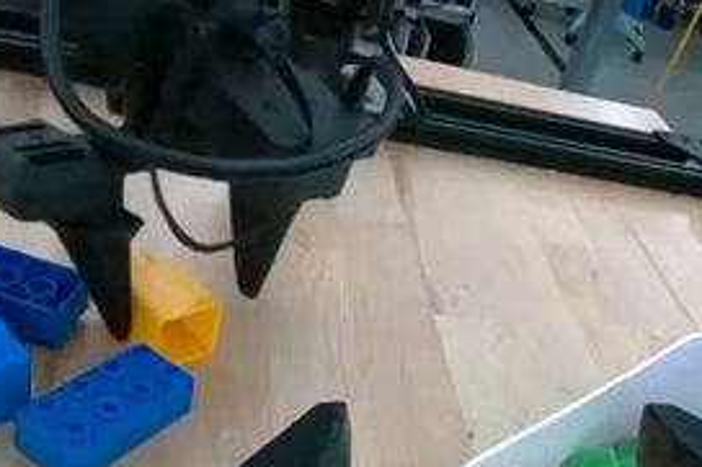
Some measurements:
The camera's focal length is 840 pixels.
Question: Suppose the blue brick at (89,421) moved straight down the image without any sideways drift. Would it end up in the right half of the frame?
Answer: no

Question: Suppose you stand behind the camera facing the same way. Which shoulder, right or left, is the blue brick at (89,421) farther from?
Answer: right

